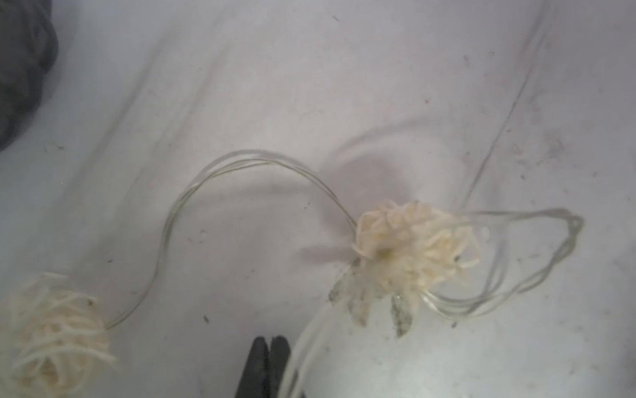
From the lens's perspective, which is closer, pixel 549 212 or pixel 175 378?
pixel 175 378

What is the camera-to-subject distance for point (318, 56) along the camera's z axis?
0.387 feet

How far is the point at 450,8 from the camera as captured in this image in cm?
13.0

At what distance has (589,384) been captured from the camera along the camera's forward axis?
120mm

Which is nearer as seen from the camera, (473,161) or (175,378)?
(175,378)

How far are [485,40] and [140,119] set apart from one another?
141 mm

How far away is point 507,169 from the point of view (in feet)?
0.411

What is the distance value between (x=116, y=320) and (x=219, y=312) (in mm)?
34

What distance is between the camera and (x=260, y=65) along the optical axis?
113mm

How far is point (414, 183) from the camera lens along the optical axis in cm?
11.8

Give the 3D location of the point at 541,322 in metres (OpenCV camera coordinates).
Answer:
(0.077, 0.040, 0.120)

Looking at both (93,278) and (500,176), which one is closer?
(93,278)

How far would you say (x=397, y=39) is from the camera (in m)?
0.125

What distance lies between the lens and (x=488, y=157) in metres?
0.125

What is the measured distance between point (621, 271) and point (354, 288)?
98 mm

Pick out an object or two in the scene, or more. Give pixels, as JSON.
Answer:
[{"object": "string lights", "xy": [414, 245]}]

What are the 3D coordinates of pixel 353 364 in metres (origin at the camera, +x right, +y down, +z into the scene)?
(0.011, 0.052, 0.106)

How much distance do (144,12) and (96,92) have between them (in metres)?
0.036
